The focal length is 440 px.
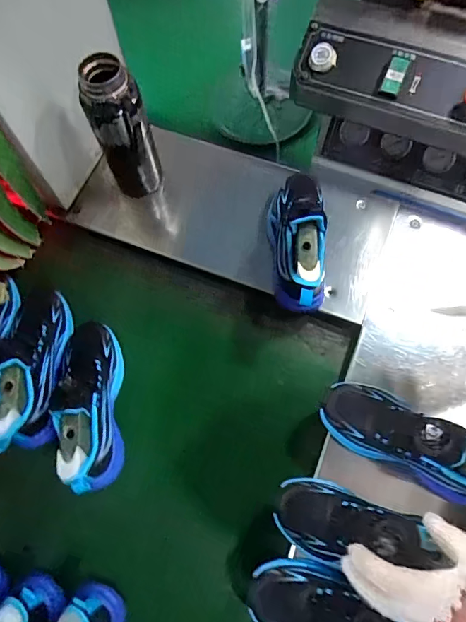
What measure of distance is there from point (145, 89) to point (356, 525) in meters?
1.69

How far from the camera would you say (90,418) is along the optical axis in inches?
22.35

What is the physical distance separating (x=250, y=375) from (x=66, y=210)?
1.437 feet

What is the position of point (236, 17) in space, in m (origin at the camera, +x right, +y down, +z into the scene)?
(0.010, -0.961, 1.440)

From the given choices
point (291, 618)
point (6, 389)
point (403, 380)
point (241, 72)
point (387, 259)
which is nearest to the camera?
point (291, 618)

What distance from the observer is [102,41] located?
2.309 ft

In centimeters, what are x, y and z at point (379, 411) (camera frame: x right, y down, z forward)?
(18.7, 12.8, 56.2)

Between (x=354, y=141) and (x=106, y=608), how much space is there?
837 mm

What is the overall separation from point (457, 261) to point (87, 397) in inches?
24.14

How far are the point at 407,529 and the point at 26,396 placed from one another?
0.49 meters

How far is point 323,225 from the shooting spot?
61.5 cm

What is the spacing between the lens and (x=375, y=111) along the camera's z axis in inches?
26.13

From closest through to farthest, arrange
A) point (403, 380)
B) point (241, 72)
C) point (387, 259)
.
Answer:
point (403, 380) → point (387, 259) → point (241, 72)

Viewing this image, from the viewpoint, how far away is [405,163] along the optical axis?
2.737 feet

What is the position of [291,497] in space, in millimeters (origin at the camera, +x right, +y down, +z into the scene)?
(74, 236, 555)

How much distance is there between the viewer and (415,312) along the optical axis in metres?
0.69

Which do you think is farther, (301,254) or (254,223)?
(254,223)

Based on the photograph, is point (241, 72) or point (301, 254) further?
point (241, 72)

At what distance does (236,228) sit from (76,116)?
34.5 centimetres

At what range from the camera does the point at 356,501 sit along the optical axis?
0.52m

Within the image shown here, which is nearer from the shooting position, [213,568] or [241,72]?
[213,568]

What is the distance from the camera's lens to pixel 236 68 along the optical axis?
5.172 ft

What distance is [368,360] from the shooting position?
66.1 cm
